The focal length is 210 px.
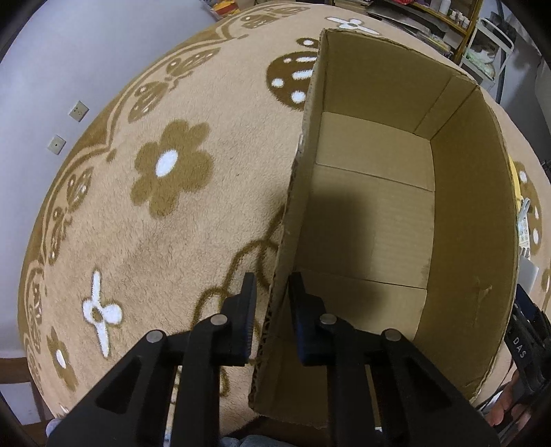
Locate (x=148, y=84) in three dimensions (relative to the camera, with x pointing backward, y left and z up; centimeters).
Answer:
(-27.5, 22.8, 25.7)

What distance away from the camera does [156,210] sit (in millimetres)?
202

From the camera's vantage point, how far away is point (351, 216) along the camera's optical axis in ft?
0.60

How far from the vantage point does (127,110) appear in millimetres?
263

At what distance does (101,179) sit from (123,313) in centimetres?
18.7

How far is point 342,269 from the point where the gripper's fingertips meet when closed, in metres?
0.07

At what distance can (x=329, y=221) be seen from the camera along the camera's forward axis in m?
0.18

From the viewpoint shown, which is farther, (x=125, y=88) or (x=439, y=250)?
(x=125, y=88)

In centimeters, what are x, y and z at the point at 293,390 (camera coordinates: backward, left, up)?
(-15.5, -1.9, -15.6)

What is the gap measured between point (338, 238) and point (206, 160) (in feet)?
0.50

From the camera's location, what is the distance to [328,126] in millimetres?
200

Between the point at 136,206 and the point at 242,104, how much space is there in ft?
0.56

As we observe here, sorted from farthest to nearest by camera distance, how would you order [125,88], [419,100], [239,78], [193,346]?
[125,88], [239,78], [419,100], [193,346]

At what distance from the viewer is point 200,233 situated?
193 mm

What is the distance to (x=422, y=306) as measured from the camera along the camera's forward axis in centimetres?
15.6

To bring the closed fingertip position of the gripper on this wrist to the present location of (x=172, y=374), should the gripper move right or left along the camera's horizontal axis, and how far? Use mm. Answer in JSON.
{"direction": "left", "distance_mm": 38}

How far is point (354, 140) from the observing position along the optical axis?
19.4 cm

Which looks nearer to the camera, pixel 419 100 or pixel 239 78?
pixel 419 100

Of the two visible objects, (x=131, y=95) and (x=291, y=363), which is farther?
(x=131, y=95)

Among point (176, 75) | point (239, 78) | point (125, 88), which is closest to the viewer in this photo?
point (239, 78)

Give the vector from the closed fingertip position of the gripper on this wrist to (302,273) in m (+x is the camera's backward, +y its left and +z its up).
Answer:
(-0.047, -0.025, -0.007)

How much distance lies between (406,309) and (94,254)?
1.182 ft

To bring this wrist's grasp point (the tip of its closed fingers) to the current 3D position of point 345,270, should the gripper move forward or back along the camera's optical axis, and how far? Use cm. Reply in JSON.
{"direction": "forward", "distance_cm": 4.4}

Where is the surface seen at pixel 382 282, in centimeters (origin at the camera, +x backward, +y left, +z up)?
(-16.8, -9.9, -5.2)

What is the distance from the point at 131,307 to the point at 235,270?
134mm

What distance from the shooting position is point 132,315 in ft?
0.60
